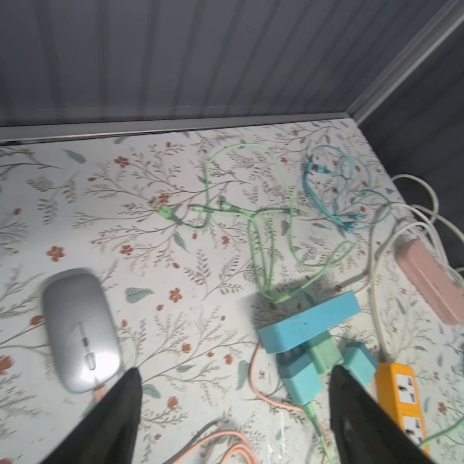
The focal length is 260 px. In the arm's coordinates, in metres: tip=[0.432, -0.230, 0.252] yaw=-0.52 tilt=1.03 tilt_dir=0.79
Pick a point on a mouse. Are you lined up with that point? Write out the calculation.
Mouse: at (77, 319)
Spot straight below the gripper: (150, 383)
Gap right in the picture ≈ -0.080 m
Gap up in the picture ≈ 0.052 m
Picture right, in the arm's axes = (cos(yaw), sin(yaw)) = (cos(-0.52), sin(-0.52)) = (0.868, -0.497)
Picture up, in the arm's axes = (-sin(yaw), cos(yaw)) = (0.497, 0.868)
Move = gap right * picture right + gap up * picture up = -0.080 * (0.868, -0.497) + 0.052 * (0.497, 0.868) = (-0.044, 0.085) m
New position = tip + move = (0.432, -0.230) + (-0.044, 0.085) = (0.388, -0.145) m
Distance to move = sqrt((-0.044)^2 + 0.085^2) = 0.096 m
Lined up (within 0.02 m)? 0.096 >= 0.02, so no
